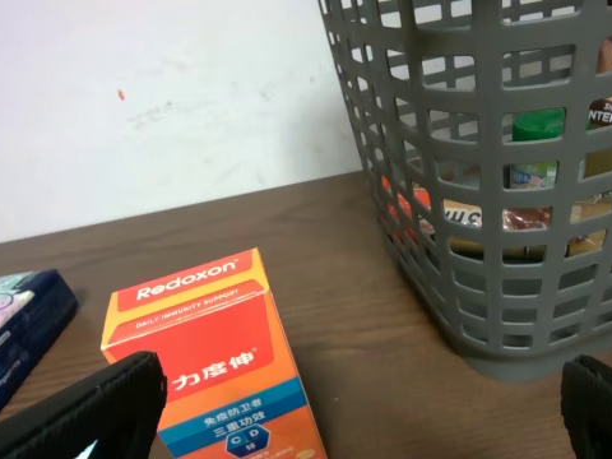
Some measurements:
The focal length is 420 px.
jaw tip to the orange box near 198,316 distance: 99 mm
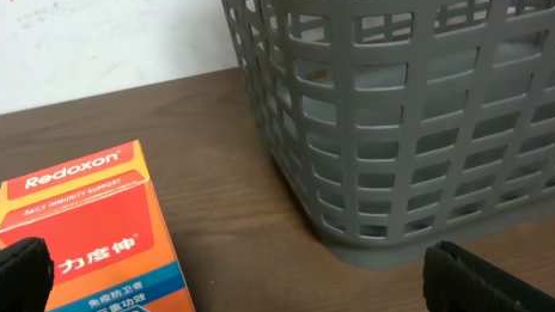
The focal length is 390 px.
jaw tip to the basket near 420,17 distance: 125 mm
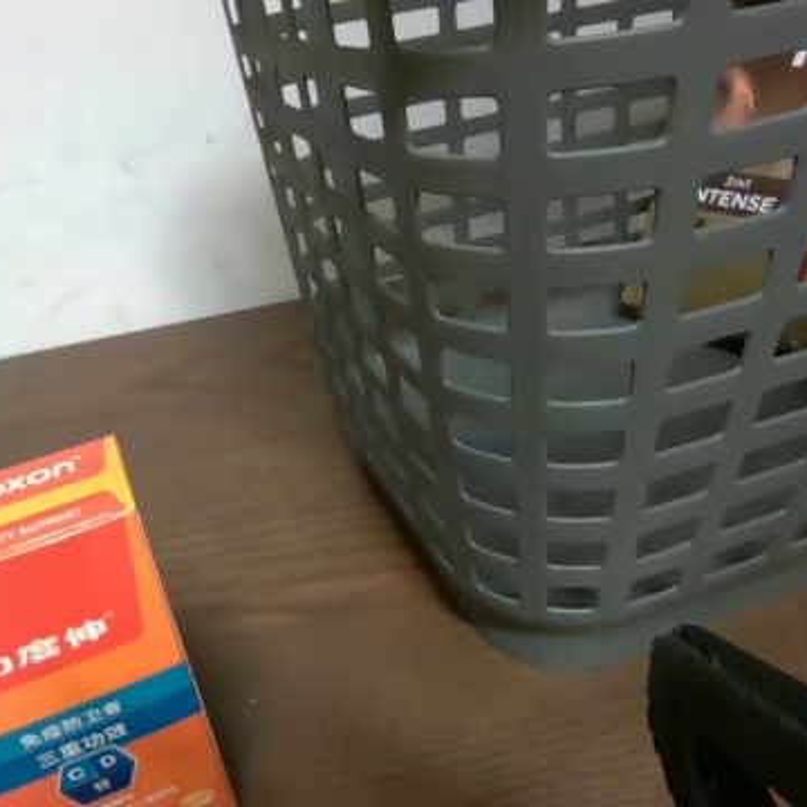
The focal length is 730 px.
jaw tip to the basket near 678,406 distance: 148 mm
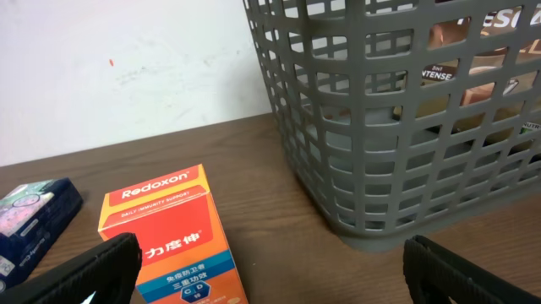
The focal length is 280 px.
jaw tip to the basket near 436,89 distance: 145 mm
